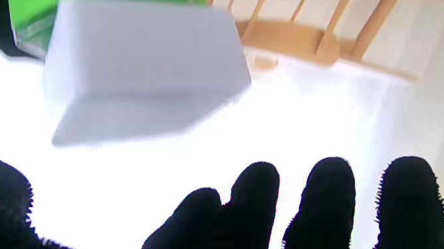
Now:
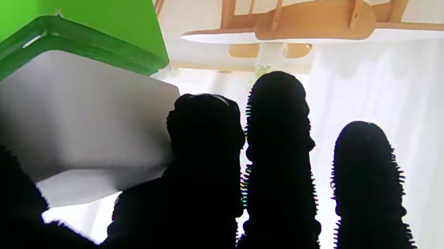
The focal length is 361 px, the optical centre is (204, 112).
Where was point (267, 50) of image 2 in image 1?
hidden
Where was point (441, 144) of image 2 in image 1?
[374, 176]
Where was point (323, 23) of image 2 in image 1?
[292, 44]
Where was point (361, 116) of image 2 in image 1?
[311, 137]
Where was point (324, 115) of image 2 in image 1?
[277, 130]
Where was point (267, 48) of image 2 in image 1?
hidden
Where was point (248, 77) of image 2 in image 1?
hidden
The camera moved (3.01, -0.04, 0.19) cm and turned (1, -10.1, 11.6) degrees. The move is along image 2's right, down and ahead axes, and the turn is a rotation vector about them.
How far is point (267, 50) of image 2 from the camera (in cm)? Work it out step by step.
Same point in image 1: hidden, so can't triangulate
Estimated depth ≈ 51.5 cm
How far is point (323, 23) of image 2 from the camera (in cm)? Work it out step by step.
Same point in image 1: (292, 44)
Lens distortion: small
Corrected for the turn = (292, 44) rotated by (-1, 10.1, -11.6) degrees = (346, 23)
Shift in x = 346 - 323 = 23 px
Pixels from centre = 346 - 204 = 142 px
Depth = (focal length * move right - pixels from centre * move ahead) / shift = (361 * 3.01 - 142 * 0.19) / 23 = (1086.61 - 26.98) / 23 = 1059.63 / 23 = 46.1 cm
